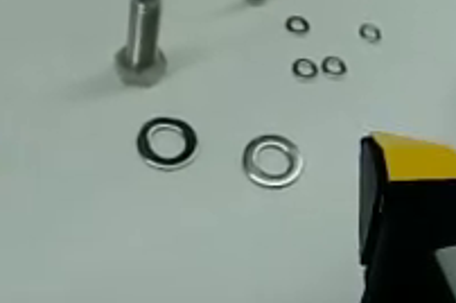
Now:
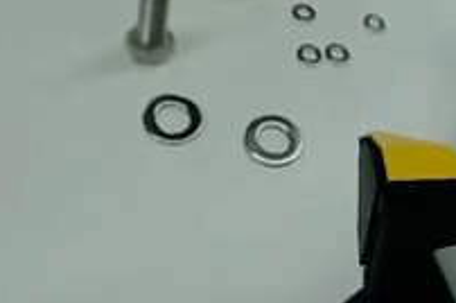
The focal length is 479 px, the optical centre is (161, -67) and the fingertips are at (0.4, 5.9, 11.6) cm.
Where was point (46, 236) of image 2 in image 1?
[42, 263]
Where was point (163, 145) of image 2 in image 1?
[158, 170]
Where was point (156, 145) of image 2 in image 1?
[151, 170]
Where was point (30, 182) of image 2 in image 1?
[25, 205]
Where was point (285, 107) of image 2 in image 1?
[283, 125]
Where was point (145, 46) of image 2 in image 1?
[136, 67]
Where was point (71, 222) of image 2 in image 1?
[66, 250]
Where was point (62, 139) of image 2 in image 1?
[53, 164]
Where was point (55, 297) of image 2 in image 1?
out of view
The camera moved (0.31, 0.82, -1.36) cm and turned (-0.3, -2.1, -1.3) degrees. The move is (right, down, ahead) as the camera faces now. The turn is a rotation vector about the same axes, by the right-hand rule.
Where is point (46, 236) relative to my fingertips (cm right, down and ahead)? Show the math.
In image 1: (42, 263)
Lens distortion: too large to triangulate
Depth by eye ≈ 20.9 cm
Right of the camera ≈ -6.0 cm
Down from the camera ≈ 15.8 cm
From the fingertips = (right, down, depth) − fingertips = (-6.0, 15.8, 20.9) − (0.4, 5.9, 11.6) = (-6.4, 9.9, 9.3) cm
Between the fingers? no
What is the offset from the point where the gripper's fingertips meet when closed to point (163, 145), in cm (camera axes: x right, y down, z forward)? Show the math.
In image 1: (158, 170)
Lens distortion: too large to triangulate
Depth by eye ≈ 26.4 cm
Right of the camera ≈ 0.1 cm
Down from the camera ≈ 12.5 cm
From the fingertips = (right, down, depth) − fingertips = (0.1, 12.5, 26.4) − (0.4, 5.9, 11.6) = (-0.3, 6.6, 14.8) cm
Between the fingers? no
